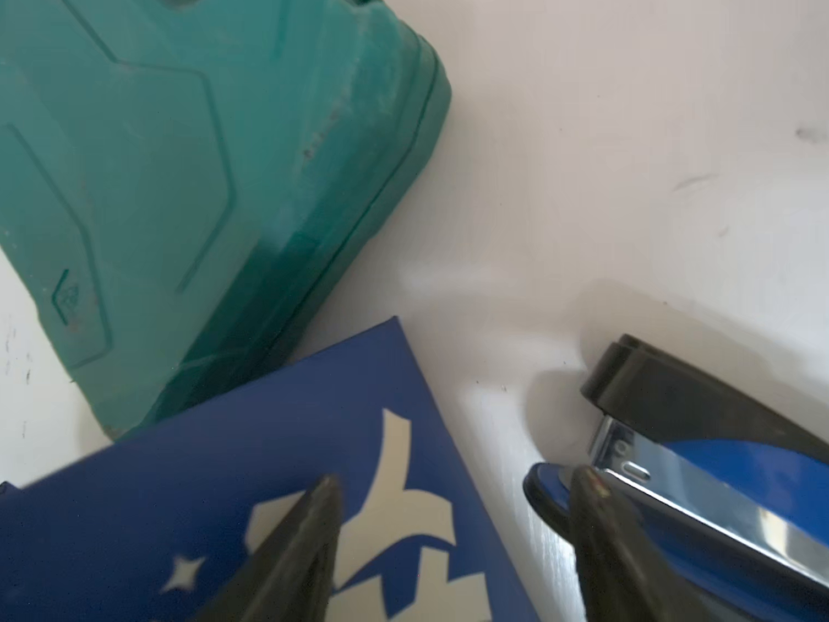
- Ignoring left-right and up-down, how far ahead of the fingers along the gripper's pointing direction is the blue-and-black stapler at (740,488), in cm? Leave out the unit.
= 0.6
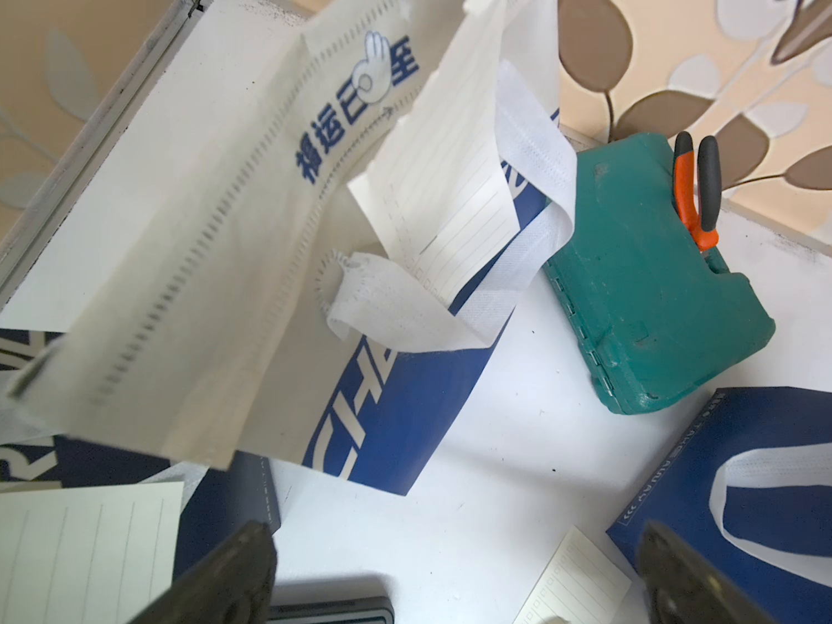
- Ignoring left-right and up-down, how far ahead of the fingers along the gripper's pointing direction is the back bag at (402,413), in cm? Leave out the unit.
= 8.9
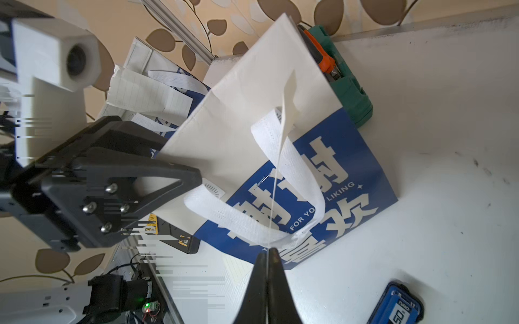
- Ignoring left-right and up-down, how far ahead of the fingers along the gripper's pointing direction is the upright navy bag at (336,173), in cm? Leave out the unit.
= 9.5
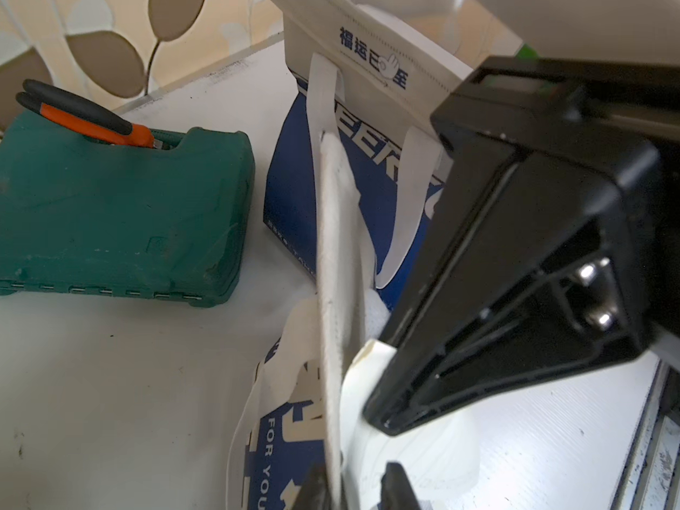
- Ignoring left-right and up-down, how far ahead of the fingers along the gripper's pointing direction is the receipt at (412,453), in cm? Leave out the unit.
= 4.1
